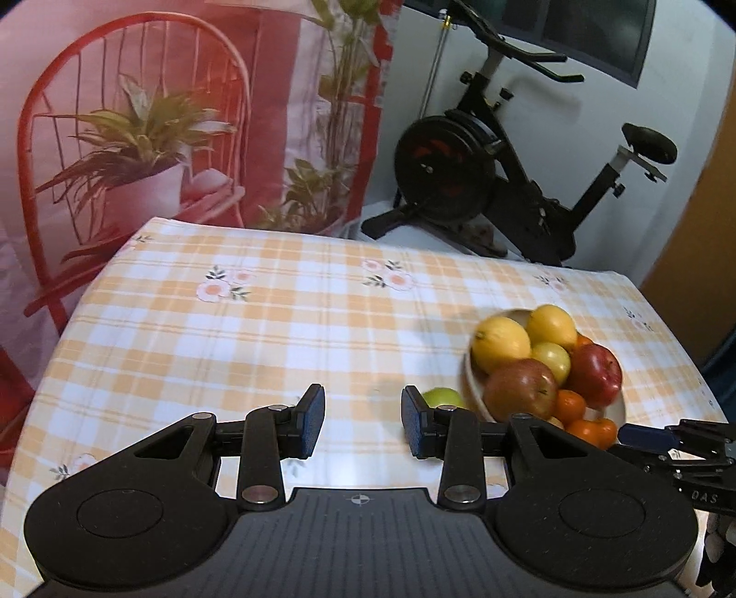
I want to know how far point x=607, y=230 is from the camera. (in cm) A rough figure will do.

That's 113 cm.

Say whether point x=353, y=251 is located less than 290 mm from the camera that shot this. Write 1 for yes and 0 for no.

0

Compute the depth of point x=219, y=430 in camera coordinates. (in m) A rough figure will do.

Point x=219, y=430 sits about 0.09 m away.

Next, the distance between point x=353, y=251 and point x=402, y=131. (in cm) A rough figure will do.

Around 126 cm, point to point.

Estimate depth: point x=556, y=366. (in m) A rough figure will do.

About 0.28 m from the camera.

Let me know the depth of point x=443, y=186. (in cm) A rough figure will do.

The depth is 130 cm.

